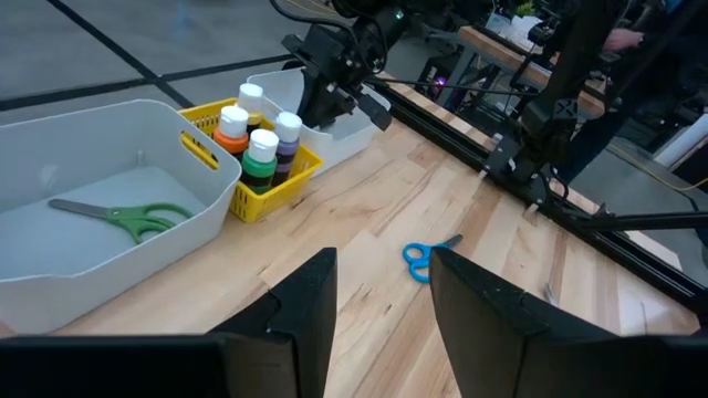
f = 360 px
In the camera's frame, what displacement brings the cap at (289, 122) to where the green bottle at (259, 164) is? Give left/right, up/down and forward/back.
Options: left 24 mm, then down 48 mm, then back 29 mm | right 24 mm, then down 48 mm, then back 29 mm | left 24 mm, then up 48 mm, then back 29 mm | right 24 mm, then up 48 mm, then back 29 mm
-> left 24 mm, then down 48 mm, then back 29 mm
Which side of the yellow basket at (251, 205) are the jaws on in the picture, left or right?
Options: right | left
-> right
relative to the yellow basket at (251, 205), is the cap at (289, 122) down or up in the photo
Options: up | down
-> up
